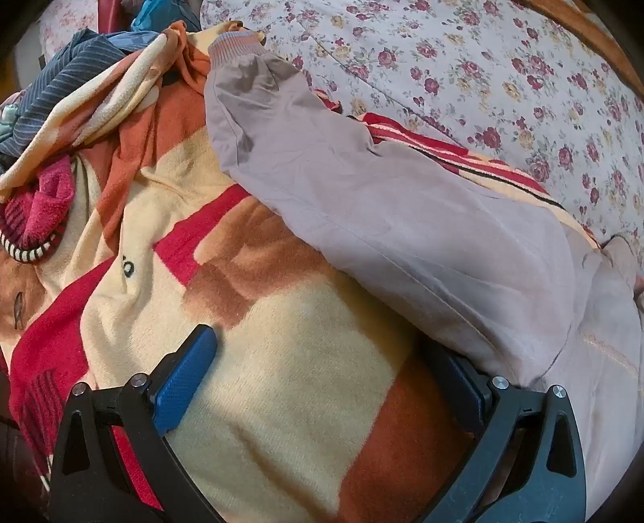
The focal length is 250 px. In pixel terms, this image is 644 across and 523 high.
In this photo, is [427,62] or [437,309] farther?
[427,62]

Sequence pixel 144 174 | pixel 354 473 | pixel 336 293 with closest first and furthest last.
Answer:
pixel 354 473, pixel 336 293, pixel 144 174

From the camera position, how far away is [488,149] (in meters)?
0.22

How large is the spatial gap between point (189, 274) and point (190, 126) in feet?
0.57

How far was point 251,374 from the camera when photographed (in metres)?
0.09

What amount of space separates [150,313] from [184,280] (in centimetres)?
2.9

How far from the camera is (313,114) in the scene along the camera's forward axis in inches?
9.25

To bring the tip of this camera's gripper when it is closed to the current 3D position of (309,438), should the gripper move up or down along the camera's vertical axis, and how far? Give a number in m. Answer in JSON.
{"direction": "down", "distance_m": 0.027}

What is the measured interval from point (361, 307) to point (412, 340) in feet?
0.09

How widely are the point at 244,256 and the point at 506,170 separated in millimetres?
287

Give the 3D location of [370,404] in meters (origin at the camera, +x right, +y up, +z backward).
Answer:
(0.020, -0.055, -0.084)

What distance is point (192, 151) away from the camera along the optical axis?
8.12 inches

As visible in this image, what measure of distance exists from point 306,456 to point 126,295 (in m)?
0.12

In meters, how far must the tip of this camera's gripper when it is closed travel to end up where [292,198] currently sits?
0.08

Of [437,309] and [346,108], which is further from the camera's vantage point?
[346,108]

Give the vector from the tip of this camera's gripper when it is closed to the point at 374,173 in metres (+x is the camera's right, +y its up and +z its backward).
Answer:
(0.040, 0.100, -0.037)

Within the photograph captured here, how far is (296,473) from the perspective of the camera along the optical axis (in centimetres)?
6.3

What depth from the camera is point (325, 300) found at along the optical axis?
10.7 cm

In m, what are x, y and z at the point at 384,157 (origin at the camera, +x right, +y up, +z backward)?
(0.055, 0.090, -0.190)

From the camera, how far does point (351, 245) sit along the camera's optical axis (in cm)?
11.2

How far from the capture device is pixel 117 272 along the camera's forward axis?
0.389 feet

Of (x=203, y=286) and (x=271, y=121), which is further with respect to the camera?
(x=271, y=121)

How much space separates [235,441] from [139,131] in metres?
0.25

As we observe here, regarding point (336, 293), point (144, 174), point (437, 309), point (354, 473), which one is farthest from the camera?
point (144, 174)

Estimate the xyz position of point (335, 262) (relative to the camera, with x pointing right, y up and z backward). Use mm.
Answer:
(7, 1, -114)

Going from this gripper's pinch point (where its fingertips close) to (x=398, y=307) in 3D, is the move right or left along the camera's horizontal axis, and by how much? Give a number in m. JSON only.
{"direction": "right", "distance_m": 0.033}

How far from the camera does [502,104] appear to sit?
0.19 m
